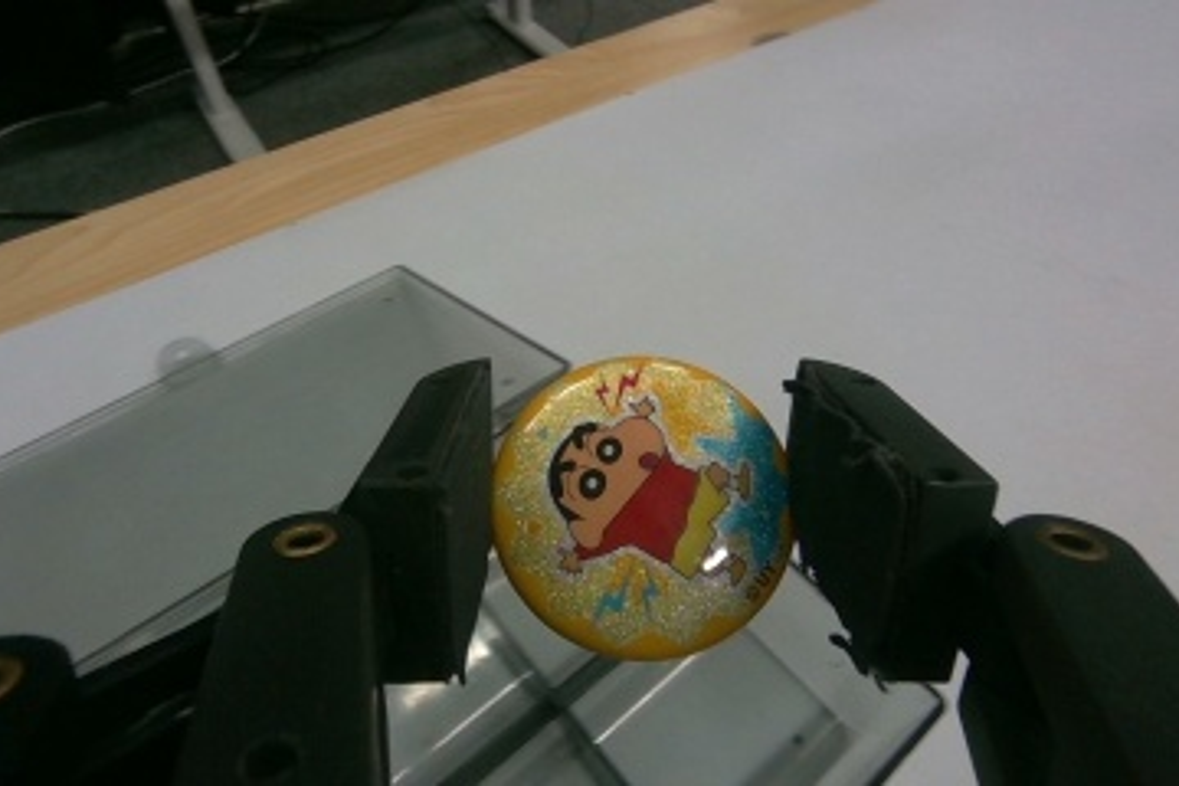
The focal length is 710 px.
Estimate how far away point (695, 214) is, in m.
0.334
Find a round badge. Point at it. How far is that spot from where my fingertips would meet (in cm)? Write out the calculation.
Where the fingertips would meet: pixel (640, 406), depth: about 11.2 cm
Round badge: pixel (640, 469), depth: about 8.9 cm
Forward = object depth - fingertip depth = 8.9 - 11.2 = -2.3 cm
Right of the fingertips: about -0.2 cm
Down from the fingertips: about 0.8 cm
Distance = sqrt(forward^2 + right^2 + down^2) = sqrt((-2.3)^2 + (-0.2)^2 + 0.8^2) = 2.4 cm
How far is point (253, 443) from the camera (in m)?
0.251
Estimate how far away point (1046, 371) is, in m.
0.272
